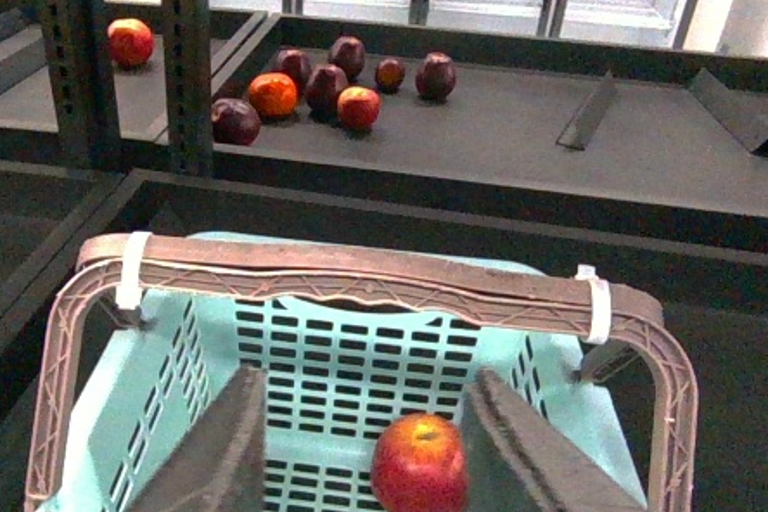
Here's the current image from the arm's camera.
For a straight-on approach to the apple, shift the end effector 8.2 cm right and 33.5 cm down.
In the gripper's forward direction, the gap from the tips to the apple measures 28.1 cm.
